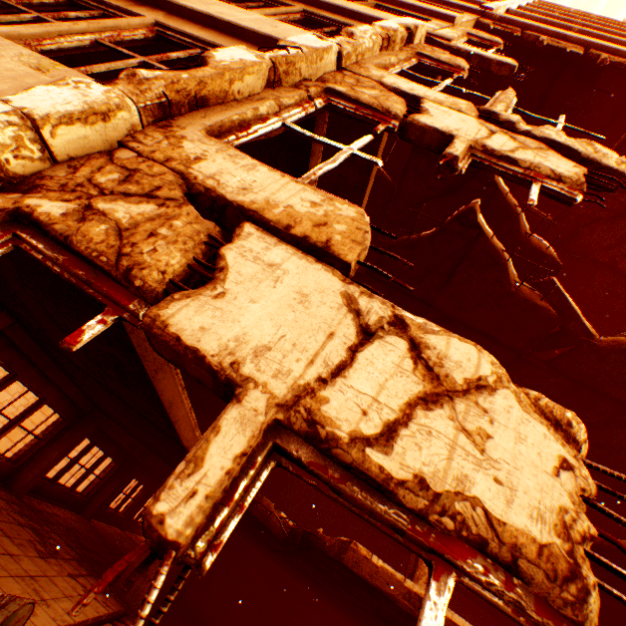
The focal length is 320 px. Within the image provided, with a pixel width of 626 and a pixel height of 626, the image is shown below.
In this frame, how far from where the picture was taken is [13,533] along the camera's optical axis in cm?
631

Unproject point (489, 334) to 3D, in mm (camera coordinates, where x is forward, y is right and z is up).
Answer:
(8094, 4503, -545)

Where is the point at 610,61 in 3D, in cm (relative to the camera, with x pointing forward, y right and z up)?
(777, 730, 617)

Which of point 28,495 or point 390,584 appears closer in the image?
point 390,584

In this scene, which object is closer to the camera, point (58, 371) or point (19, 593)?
point (19, 593)

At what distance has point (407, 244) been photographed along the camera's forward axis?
25.4ft

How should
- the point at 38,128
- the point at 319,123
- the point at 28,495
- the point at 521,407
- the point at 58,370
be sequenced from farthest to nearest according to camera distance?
the point at 28,495 → the point at 58,370 → the point at 319,123 → the point at 38,128 → the point at 521,407

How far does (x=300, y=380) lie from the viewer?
1045 mm

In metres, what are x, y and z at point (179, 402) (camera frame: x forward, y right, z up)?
(4.45, -1.85, -1.24)

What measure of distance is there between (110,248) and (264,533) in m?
8.97

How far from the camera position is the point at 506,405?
1117 millimetres

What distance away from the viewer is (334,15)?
531 centimetres

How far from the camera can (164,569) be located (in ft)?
2.37

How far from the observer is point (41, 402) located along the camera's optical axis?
846 centimetres

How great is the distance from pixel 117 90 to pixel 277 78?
4.71ft

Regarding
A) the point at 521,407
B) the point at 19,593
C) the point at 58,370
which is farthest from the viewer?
the point at 58,370

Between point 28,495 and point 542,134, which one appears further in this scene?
point 28,495

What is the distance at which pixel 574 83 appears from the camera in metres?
8.73

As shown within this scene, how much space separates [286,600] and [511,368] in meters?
11.5

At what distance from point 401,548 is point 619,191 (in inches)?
587

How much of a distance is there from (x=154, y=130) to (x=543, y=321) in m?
8.14

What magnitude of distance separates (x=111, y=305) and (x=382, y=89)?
131 inches

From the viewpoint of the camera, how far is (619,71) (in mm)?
7999
